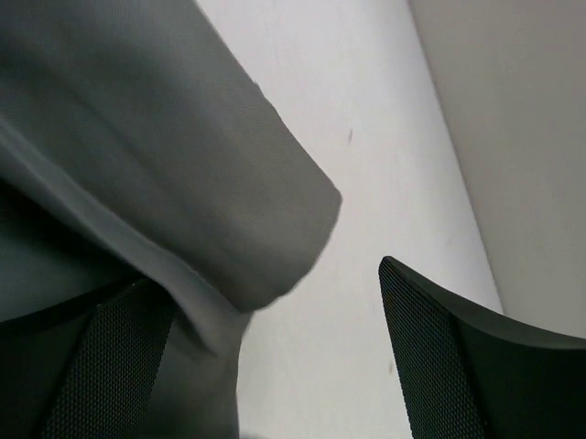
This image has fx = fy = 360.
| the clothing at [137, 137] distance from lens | 111 mm |
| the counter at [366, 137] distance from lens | 331 mm |
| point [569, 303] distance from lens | 393 mm |
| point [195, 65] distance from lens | 112 mm |
